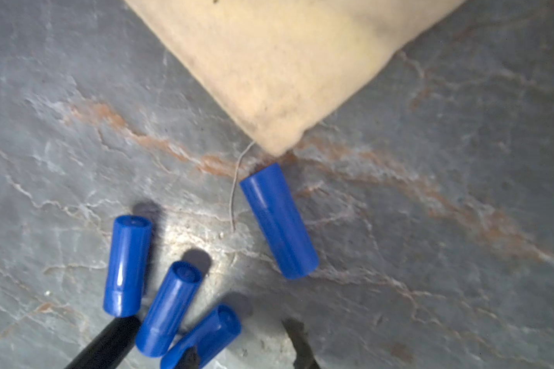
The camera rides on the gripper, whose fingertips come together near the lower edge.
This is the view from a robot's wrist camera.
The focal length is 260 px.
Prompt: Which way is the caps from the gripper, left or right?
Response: left

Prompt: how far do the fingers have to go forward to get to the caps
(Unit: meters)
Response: 0.009

